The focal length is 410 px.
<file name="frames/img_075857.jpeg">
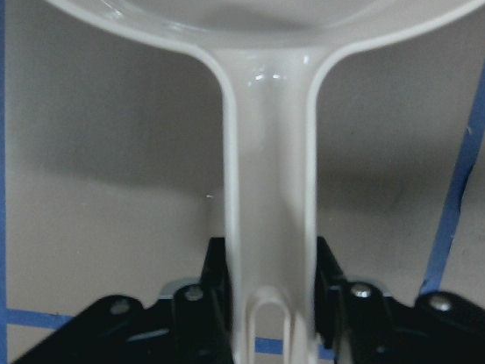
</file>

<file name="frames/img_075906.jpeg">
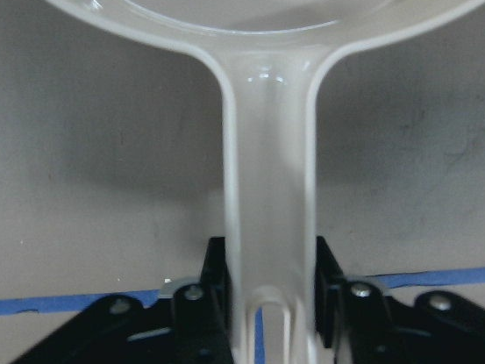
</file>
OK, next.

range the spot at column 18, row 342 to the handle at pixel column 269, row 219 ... 0.175m.
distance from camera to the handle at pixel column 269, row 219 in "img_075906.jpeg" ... 0.144m.
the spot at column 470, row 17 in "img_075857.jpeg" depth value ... 0.197m.
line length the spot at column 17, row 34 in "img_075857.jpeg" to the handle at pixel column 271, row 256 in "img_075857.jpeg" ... 0.160m.
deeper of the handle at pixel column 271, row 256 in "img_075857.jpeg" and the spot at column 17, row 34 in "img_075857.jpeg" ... The spot at column 17, row 34 in "img_075857.jpeg".
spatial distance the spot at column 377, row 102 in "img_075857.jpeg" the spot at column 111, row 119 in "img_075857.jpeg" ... 0.134m.
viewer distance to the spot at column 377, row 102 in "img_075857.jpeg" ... 0.204m.
